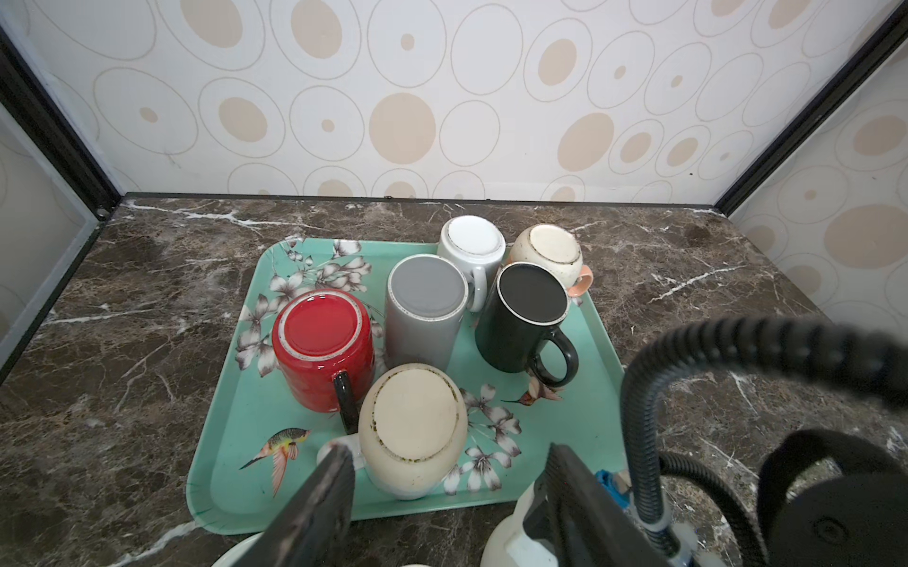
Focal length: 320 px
### If someone slid the cream mug near column 546, row 246 over to the teal tray near column 234, row 502, would it travel up or down in the frame?
Down

### Considering only straight-line distance, is the red mug near column 323, row 329 within 30 cm of the gripper's fingertips?
Yep

### Should the gripper translate right or left in the image frame to increase separation from the grey mug near column 427, row 292?
Right

### To end up at the black mug near column 525, row 312, should the red mug near column 323, row 329 be nudged left or right?
Right

### quick one: does the cream mug near column 546, row 246 move right or left to get to the teal tray near column 234, row 502?
Left

### As seen in the frame, should the black mug near column 525, row 312 be carried up or down to reach the teal tray near column 234, row 502?
Down

